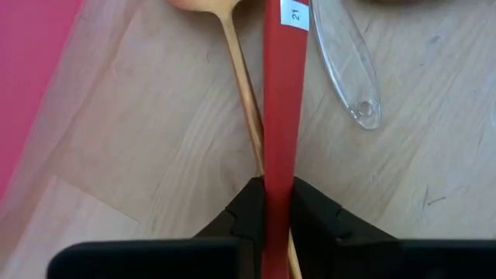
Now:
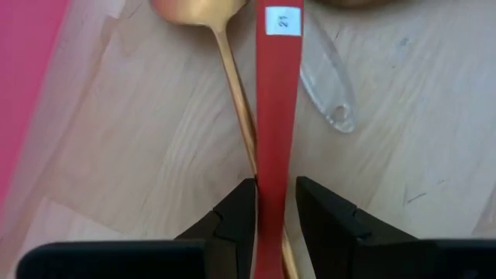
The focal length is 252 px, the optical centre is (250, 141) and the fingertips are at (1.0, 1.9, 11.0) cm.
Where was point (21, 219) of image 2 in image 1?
[29, 196]
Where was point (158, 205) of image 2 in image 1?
[170, 192]
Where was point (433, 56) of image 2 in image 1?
[463, 55]
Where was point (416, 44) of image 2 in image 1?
[447, 43]
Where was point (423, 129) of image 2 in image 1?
[449, 131]
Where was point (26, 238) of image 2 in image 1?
[33, 216]
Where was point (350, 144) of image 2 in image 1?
[373, 141]
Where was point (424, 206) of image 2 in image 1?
[443, 210]
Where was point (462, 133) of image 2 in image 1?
[490, 137]
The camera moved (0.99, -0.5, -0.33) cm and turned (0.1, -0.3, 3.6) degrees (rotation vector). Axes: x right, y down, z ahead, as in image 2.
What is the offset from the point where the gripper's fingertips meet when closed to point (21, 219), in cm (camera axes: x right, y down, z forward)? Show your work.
Match in image 1: (29, 196)
Lens distortion: small
With the camera's turn undone = (29, 196) rotated by (-0.1, 0.3, -3.6) degrees = (35, 210)
Disparity in x = 35 - 21 = 14 px
Pixels from centre = 35 - 250 = -215 px
Depth = (focal length × move right - pixels from centre × move ahead) / disparity = (252 × 0.99 - (-215) × (-0.33)) / 14 = (249.48 - 70.95) / 14 = 178.53 / 14 = 12.8 cm
Right of the camera ≈ -11.8 cm
Down from the camera ≈ 4.0 cm
Offset = (right, down, depth) - fingertips = (-11.8, 4.0, 12.8) - (1.0, 1.9, 11.0) = (-12.8, 2.1, 1.8) cm
Between the fingers? no
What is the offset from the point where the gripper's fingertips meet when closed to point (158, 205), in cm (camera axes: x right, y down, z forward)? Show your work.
Match in image 1: (170, 192)
Lens distortion: small
With the camera's turn undone = (170, 192) rotated by (-0.1, 0.3, -3.6) degrees = (175, 197)
Disparity in x = 175 - 158 = 17 px
Pixels from centre = 175 - 250 = -75 px
Depth = (focal length × move right - pixels from centre × move ahead) / disparity = (252 × 0.99 - (-75) × (-0.33)) / 17 = (249.48 - 24.75) / 17 = 224.73 / 17 = 13.2 cm
Right of the camera = (x - centre x) × depth / focal length = (158 - 250) × 13.2 / 252 = -4.8 cm
Down from the camera = (y - centre y) × depth / focal length = (205 - 141) × 13.2 / 252 = 3.4 cm
Offset = (right, down, depth) - fingertips = (-4.8, 3.4, 13.2) - (1.0, 1.9, 11.0) = (-5.8, 1.5, 2.2) cm
Between the fingers? no
